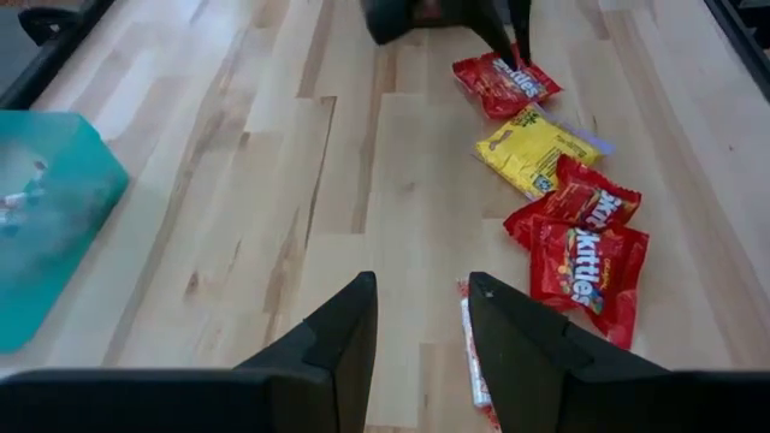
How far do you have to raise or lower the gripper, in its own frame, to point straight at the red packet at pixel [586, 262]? 0.051 m down
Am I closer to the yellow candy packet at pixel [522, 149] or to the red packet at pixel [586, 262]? the red packet
